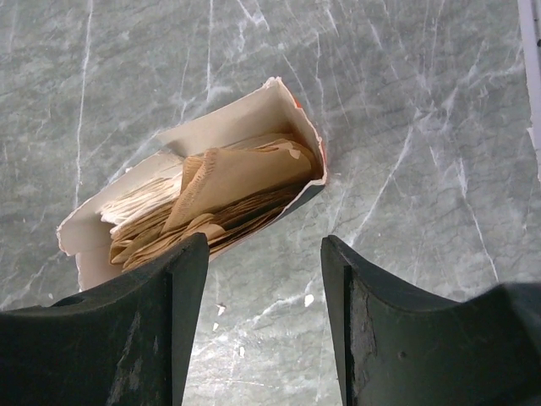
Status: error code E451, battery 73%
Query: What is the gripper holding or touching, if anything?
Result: The gripper's fingers are open with nothing held between them.
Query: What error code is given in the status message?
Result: The error code is E451.
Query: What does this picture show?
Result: It shows an open box of brown paper items on a grey veined surface, with a dark two-fingered gripper in front of it.
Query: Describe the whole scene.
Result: An open cardboard box holding folded brown paper items and some paler ones sits on a grey marble-patterned surface. Two dark gripper fingers reach in from the bottom of the view, and a few small pale scraps lie on the surface between them. Part of a pale object shows at the right edge.
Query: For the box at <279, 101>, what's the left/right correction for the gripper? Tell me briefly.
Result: Estimate: 0.4 cm right.
